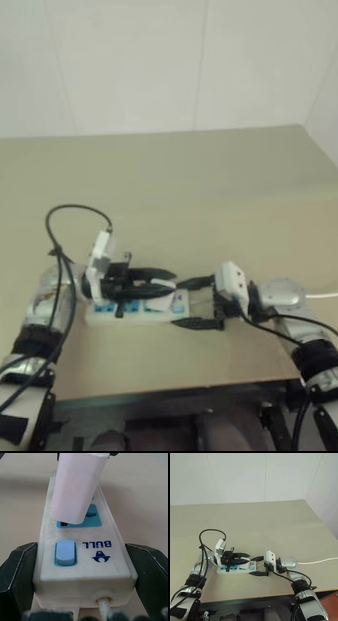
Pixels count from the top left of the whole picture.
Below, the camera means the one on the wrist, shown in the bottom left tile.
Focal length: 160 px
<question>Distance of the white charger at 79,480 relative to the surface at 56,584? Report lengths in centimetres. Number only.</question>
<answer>5.5</answer>
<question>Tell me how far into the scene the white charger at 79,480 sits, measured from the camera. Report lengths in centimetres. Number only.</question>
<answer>8.0</answer>
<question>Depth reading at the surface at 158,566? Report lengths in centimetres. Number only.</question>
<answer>7.0</answer>
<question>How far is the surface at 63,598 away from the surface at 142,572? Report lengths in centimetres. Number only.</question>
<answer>4.3</answer>
